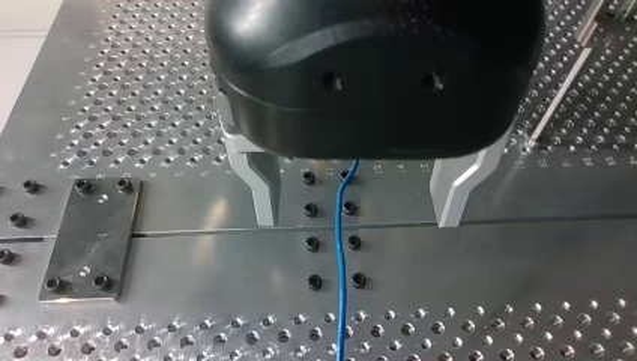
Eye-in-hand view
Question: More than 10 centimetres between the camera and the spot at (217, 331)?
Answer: yes

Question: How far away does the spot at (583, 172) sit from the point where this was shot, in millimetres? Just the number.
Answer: 380

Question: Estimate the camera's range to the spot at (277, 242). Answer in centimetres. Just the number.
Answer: 33.1

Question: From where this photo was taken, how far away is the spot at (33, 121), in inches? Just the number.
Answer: 15.4

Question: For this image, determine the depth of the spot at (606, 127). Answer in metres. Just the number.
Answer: 0.412

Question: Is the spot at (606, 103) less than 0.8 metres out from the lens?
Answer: yes

